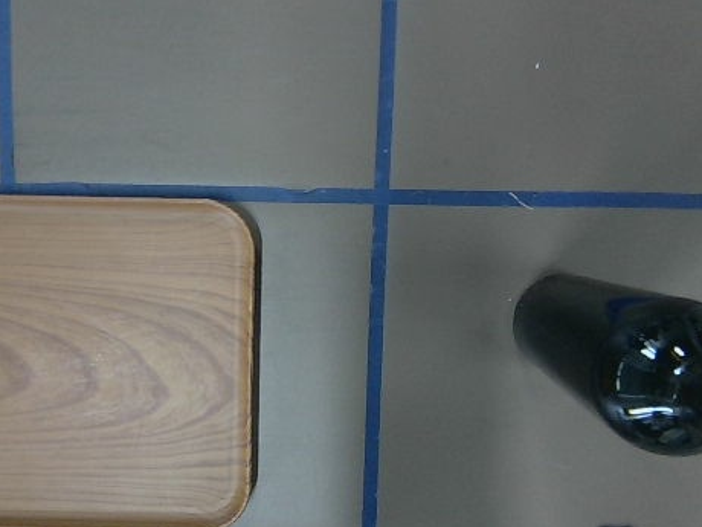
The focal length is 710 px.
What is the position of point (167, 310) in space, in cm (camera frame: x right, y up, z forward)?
(-12.2, -3.1, 46.4)

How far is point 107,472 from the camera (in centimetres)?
47.1

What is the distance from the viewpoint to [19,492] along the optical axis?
46.9 centimetres

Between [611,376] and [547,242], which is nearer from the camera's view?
[611,376]

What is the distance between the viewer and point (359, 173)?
46.4cm

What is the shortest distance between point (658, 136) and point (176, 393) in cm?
35.9

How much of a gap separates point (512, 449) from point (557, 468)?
0.114 ft

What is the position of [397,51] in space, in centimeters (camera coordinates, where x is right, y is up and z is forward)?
(2.9, 13.5, 45.9)

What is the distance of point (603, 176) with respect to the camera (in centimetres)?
47.3

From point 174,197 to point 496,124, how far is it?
0.21 meters

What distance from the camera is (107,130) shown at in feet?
1.49

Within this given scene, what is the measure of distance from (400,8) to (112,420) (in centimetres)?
32.9

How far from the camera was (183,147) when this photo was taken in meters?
0.46

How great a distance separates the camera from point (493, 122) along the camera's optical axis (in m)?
0.47

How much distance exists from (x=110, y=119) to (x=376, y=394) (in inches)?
9.88

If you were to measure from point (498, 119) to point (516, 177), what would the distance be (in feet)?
0.13

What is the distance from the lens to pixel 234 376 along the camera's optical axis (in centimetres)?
46.9

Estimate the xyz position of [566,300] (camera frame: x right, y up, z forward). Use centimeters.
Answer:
(12.2, -2.1, 40.5)

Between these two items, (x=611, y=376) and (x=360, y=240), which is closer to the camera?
(x=611, y=376)

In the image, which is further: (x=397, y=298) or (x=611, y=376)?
(x=397, y=298)

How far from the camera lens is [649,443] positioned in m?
0.32
